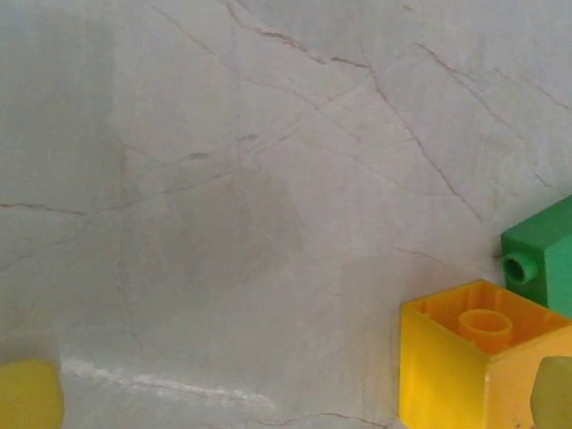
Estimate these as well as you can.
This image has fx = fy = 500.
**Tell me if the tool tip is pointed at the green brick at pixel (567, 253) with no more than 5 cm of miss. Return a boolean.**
False

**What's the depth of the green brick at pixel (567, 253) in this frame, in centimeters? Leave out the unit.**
14.2

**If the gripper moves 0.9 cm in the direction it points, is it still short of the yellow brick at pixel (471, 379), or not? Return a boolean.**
True

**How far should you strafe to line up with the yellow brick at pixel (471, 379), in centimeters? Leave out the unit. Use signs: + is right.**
4.2

